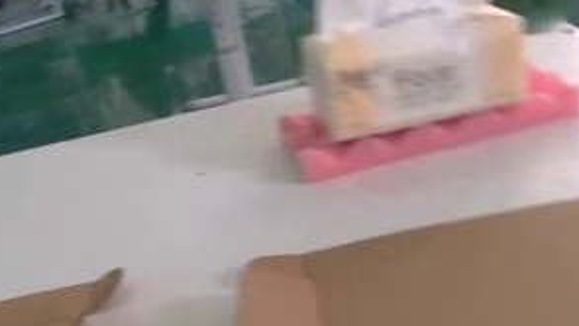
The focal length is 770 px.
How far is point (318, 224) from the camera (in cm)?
57.4
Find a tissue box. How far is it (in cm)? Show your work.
Pixel: (419, 69)
Opposite edges: (408, 18), (429, 120)
Span in pixels = sqrt((429 - 408)**2 + (120 - 18)**2) = 104 px
Real span ~ 8.1 cm
Distance = focal length * real span / span in pixels = 770 * 8.1 / 104 = 60.0 cm
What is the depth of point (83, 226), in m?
0.671
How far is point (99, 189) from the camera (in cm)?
73.2
